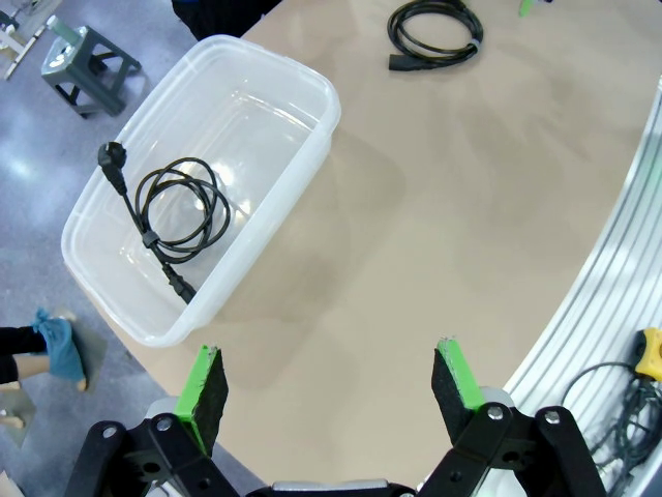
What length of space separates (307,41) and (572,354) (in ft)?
2.15

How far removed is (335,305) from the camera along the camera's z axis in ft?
1.44

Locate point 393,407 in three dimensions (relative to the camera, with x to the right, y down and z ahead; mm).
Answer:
(76, 178, 412)

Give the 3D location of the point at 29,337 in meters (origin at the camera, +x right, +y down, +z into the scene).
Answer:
(-1.277, 0.347, 1.210)

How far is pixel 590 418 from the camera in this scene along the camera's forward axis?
500mm

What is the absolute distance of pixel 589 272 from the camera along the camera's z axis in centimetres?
53.5

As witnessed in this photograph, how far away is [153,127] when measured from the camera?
1.355 ft

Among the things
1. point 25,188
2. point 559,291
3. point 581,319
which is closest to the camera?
point 559,291

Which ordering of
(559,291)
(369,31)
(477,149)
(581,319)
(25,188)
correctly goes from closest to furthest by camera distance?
(559,291) < (477,149) < (369,31) < (581,319) < (25,188)

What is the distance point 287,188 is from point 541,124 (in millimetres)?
363

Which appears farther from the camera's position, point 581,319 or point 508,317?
point 581,319

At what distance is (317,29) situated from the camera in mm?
503

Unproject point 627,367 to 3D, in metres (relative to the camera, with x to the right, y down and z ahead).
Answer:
(0.537, 0.200, 0.500)

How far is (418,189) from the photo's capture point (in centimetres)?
44.7

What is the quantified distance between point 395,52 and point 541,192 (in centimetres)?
28.2

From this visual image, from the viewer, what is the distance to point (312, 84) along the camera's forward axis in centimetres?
36.8

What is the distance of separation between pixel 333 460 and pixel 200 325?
0.23 metres

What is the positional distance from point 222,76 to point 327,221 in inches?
9.38

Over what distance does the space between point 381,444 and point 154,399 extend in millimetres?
1271

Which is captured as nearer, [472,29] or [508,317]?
[508,317]

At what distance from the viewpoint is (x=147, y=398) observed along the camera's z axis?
135.1cm

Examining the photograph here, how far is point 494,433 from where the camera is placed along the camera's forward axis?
86 mm

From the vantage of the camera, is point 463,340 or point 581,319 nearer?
point 463,340
